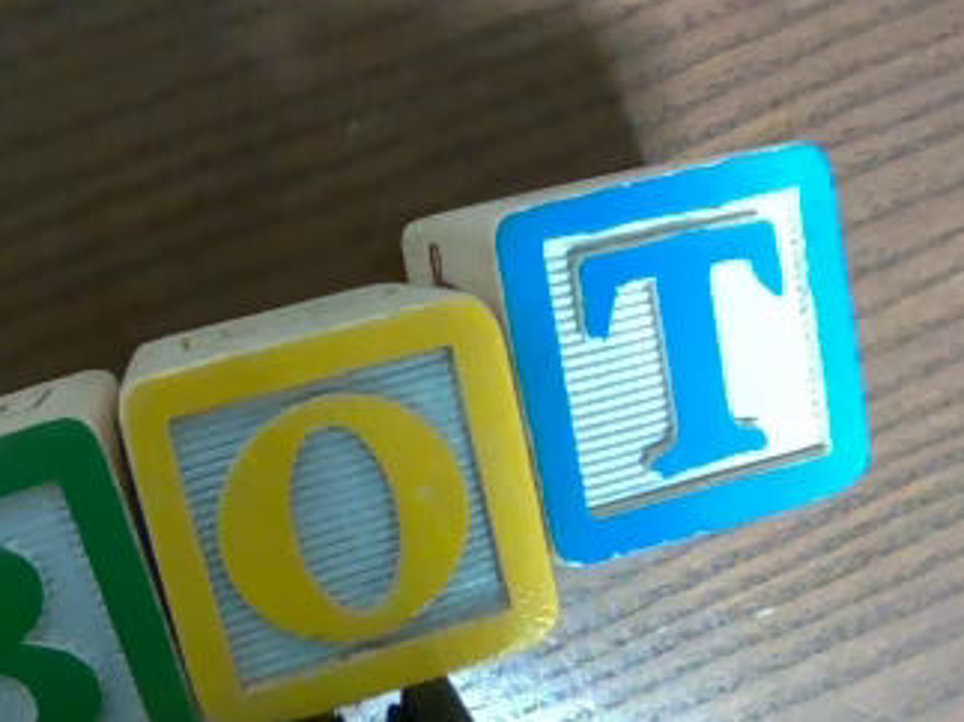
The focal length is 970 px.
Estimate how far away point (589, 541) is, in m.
0.080
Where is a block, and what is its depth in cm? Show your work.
Position in the image: (329, 457)
Opposite edges: (154, 547), (527, 453)
Apparent span = sqrt((527 - 154)^2 + (547 - 453)^2) = 385 px
True span: about 3.0 cm
Depth = focal length * true span / apparent span = 970 * 3.0 / 385 = 7.6 cm
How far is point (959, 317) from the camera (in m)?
0.119
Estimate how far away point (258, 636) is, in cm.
7.5
